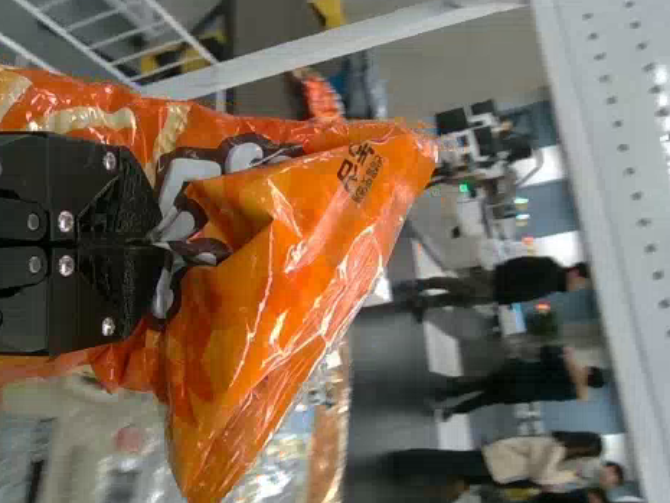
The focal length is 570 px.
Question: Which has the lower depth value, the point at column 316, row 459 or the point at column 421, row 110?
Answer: point at column 316, row 459

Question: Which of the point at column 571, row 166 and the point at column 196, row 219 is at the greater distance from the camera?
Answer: point at column 571, row 166

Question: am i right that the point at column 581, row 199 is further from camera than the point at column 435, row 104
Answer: No

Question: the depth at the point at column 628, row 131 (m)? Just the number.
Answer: 0.33

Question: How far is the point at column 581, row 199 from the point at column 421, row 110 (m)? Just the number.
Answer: 2.10

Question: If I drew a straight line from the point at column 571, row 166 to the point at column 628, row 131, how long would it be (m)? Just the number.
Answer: 0.04

